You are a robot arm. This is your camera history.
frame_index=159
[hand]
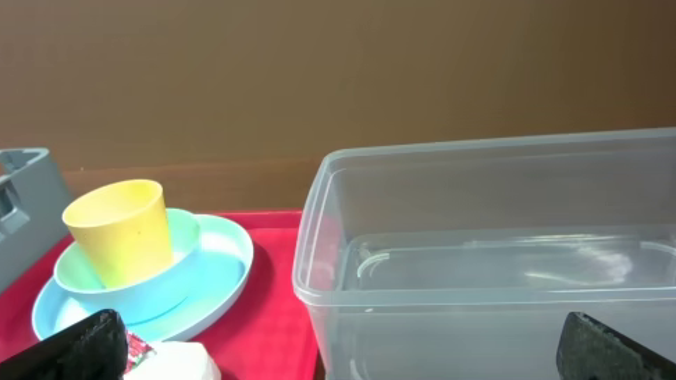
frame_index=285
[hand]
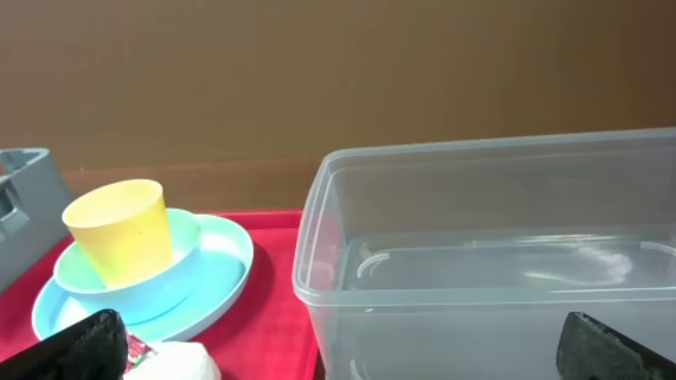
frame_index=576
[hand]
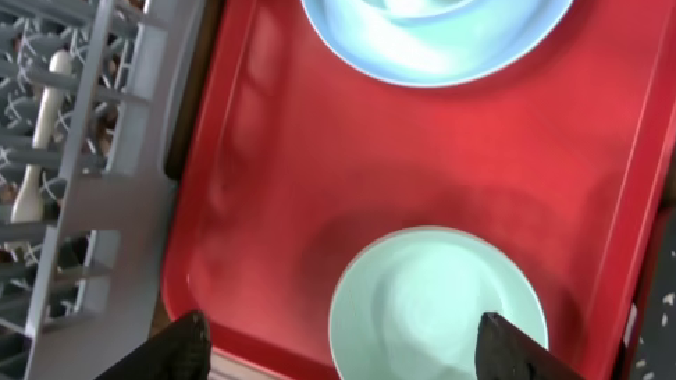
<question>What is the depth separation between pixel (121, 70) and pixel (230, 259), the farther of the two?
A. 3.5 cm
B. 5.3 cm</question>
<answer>B. 5.3 cm</answer>
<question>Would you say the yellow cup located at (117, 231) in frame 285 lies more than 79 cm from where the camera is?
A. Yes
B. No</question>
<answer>B. No</answer>
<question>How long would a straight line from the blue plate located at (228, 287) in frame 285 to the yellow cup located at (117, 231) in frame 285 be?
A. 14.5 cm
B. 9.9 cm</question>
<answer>B. 9.9 cm</answer>
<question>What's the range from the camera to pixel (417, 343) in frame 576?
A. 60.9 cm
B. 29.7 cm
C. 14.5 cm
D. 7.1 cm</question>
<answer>B. 29.7 cm</answer>
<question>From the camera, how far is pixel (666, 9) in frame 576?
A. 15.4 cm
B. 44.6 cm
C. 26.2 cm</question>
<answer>C. 26.2 cm</answer>
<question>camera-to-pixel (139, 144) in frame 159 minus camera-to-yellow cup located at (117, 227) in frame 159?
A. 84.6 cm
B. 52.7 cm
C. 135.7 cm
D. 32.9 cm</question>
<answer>D. 32.9 cm</answer>
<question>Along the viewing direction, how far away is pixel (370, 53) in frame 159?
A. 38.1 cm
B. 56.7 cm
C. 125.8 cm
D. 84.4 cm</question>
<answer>B. 56.7 cm</answer>
